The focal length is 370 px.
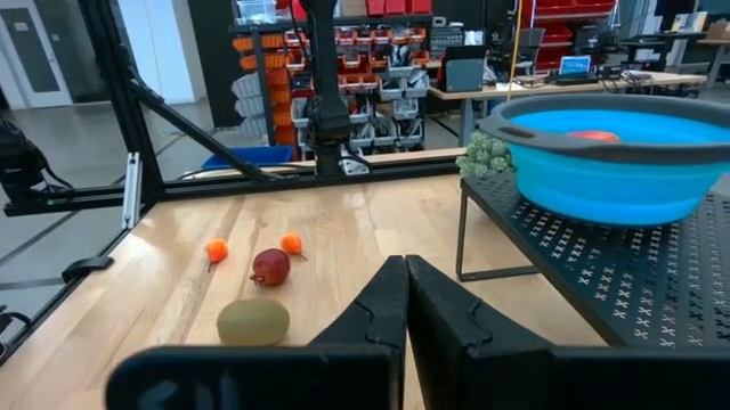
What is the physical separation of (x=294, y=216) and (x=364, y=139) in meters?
1.815

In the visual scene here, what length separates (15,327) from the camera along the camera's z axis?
418mm

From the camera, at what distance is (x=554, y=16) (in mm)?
4367

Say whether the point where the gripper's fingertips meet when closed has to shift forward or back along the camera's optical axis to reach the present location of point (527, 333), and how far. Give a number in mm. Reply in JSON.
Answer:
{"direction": "back", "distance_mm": 47}

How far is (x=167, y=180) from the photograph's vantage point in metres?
0.802

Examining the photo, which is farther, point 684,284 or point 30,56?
point 30,56

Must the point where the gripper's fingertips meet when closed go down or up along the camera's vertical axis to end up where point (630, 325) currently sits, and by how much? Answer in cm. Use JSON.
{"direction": "down", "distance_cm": 4.7}

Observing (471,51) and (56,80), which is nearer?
(471,51)

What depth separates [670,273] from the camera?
0.240 metres

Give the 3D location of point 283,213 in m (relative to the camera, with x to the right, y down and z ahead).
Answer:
(-0.153, 0.011, 0.674)

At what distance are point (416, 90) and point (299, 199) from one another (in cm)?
175.7

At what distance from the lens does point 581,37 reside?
172.46 inches

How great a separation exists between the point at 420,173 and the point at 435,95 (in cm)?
171.0

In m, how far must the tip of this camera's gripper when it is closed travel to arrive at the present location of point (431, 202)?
0.588

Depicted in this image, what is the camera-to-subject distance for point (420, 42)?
7.357ft

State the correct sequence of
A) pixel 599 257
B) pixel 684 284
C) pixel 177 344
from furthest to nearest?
pixel 177 344 > pixel 599 257 > pixel 684 284

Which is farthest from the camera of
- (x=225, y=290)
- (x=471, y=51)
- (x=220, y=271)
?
(x=471, y=51)

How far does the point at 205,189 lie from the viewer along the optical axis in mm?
759

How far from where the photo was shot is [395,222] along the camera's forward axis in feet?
2.030

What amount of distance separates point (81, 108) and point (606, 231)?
22.135ft

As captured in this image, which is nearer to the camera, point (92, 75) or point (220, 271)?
point (220, 271)

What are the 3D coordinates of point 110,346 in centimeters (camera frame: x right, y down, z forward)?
(-27.7, 15.0, 39.1)

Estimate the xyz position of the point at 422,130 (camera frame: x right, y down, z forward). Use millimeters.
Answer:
(375, -520, 2469)

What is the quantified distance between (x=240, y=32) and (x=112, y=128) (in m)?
3.073

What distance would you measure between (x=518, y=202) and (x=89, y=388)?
447mm

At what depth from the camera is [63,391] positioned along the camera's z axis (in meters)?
0.343

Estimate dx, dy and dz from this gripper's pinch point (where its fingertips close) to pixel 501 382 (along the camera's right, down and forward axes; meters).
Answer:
(0.006, 0.003, -0.064)
